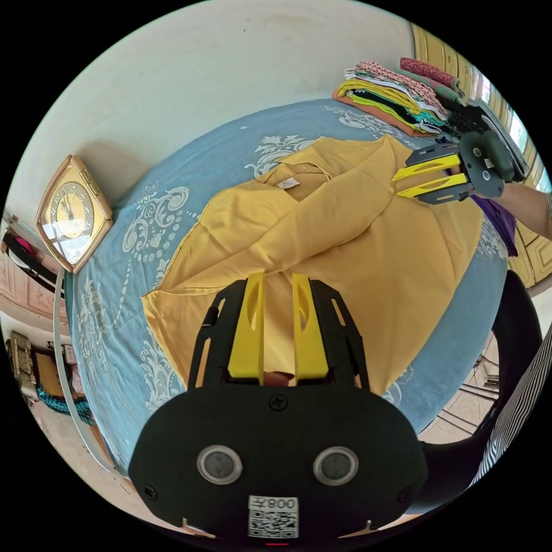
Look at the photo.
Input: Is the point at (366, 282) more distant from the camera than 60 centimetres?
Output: no
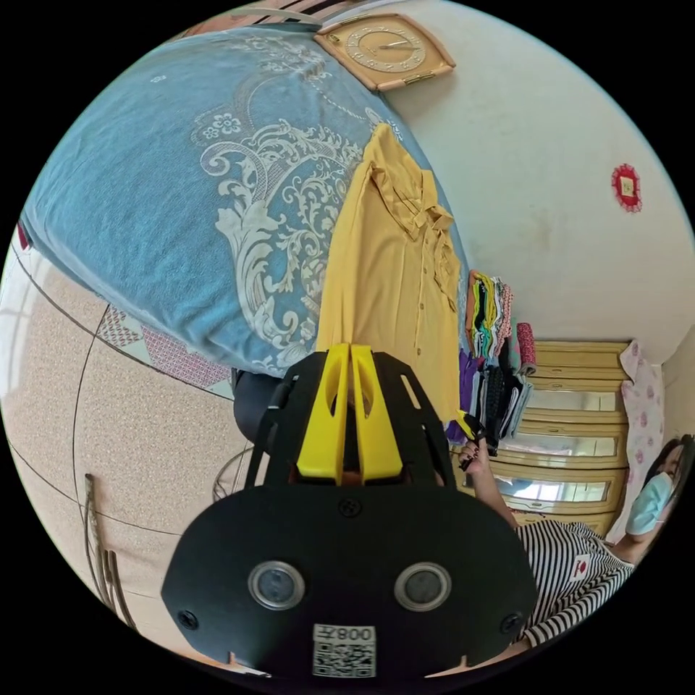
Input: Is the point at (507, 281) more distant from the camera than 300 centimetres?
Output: no
